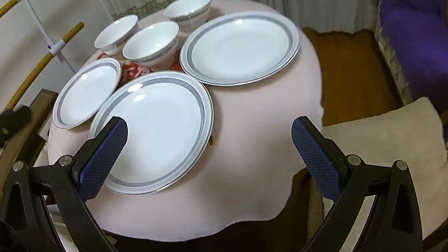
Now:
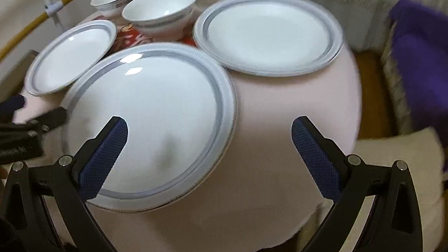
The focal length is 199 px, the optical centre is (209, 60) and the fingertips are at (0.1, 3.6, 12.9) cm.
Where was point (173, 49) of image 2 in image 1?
[165, 76]
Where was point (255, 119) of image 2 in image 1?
[232, 119]
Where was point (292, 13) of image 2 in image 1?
[259, 26]
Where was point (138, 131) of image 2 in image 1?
[147, 141]
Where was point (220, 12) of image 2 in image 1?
[200, 37]
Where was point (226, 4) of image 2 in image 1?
[204, 30]
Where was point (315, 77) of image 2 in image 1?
[279, 77]
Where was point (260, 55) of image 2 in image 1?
[234, 68]
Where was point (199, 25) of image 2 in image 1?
[184, 52]
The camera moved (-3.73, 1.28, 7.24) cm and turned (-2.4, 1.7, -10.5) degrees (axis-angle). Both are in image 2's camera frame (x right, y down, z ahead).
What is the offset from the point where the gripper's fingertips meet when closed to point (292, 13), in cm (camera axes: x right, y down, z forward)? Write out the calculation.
In image 1: (259, 26)
Lens distortion: too large to triangulate
Estimated depth ≈ 30.8 cm
Right of the camera ≈ 14.1 cm
Down from the camera ≈ -7.8 cm
From the fingertips = (right, down, depth) - fingertips = (14.1, -7.8, 30.8) - (0.1, 3.6, 12.9) = (14.0, -11.4, 17.9) cm
Between the fingers? no
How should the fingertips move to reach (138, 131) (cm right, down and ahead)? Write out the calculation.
In image 1: (147, 141)
Lens distortion: too large to triangulate
Estimated depth ≈ 18.8 cm
Right of the camera ≈ -7.4 cm
Down from the camera ≈ 7.5 cm
From the fingertips = (right, down, depth) - fingertips = (-7.4, 7.5, 18.8) - (0.1, 3.6, 12.9) = (-7.5, 3.9, 5.9) cm
Between the fingers? no
